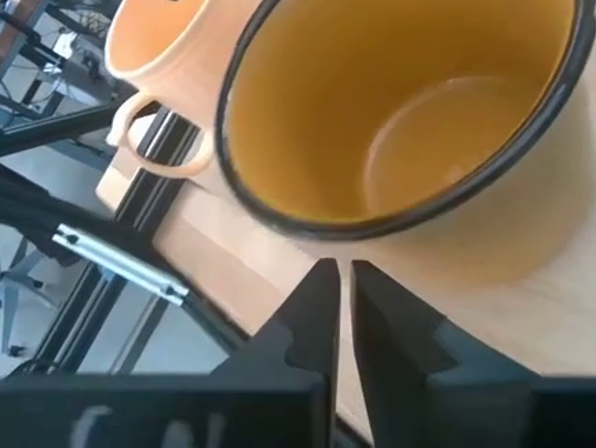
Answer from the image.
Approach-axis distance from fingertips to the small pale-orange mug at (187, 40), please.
117 millimetres
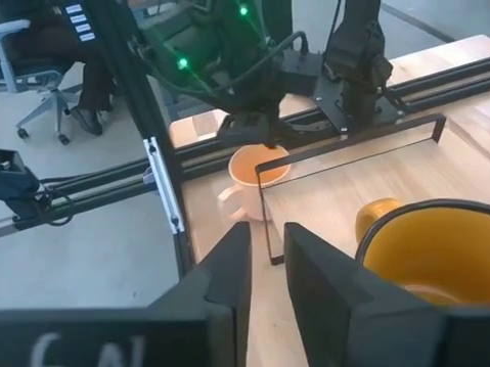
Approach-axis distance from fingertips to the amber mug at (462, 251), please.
87 millimetres
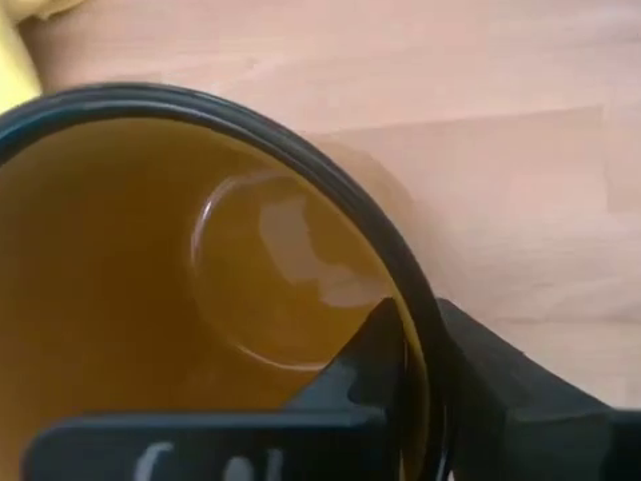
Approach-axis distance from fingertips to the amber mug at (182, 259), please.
49 millimetres
